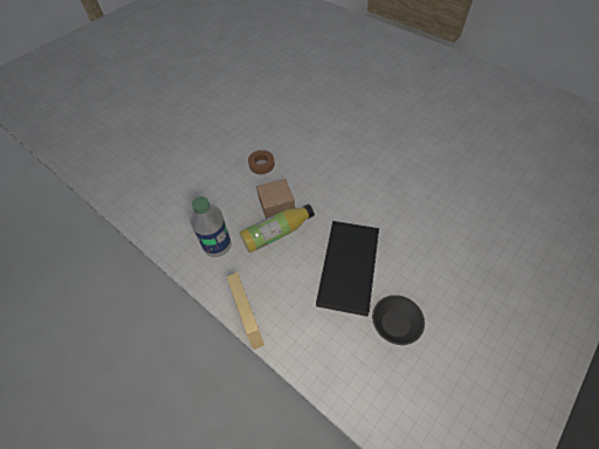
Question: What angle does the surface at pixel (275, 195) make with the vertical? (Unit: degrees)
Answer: 90

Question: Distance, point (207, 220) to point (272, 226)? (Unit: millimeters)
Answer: 133

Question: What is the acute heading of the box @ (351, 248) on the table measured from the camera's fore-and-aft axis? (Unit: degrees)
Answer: 15

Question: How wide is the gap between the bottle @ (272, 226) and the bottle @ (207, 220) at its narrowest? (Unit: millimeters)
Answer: 21

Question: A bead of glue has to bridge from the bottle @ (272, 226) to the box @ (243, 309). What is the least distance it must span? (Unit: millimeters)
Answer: 77

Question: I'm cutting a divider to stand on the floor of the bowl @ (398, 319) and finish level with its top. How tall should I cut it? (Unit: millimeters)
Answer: 20

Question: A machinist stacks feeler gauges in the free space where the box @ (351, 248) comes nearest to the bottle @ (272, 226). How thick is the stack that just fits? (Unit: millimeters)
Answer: 40

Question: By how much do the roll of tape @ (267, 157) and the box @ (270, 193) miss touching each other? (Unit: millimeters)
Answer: 61

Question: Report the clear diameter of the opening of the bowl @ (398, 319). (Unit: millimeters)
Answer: 84

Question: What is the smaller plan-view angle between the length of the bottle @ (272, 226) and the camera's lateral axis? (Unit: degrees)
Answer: 30

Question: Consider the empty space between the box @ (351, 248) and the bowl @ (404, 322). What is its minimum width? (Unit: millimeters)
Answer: 7

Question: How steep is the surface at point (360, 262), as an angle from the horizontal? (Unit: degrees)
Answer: 0

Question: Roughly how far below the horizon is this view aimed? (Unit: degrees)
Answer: 56

